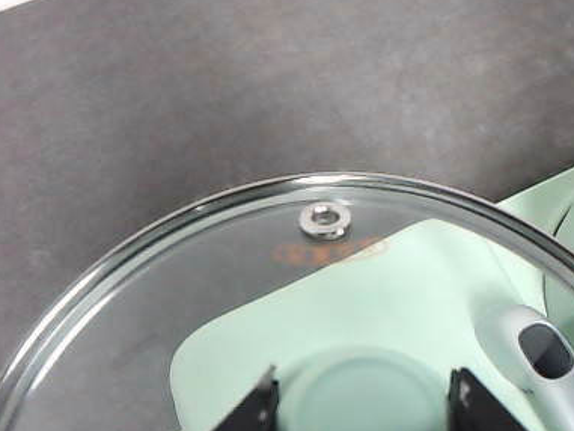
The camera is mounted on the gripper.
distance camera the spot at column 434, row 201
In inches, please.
7.1 in

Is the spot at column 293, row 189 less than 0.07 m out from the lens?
No

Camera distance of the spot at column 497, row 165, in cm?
44.2 cm

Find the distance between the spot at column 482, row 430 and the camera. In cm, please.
9.4 cm

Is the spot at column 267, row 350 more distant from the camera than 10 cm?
Yes

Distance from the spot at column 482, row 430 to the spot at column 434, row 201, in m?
0.094 m

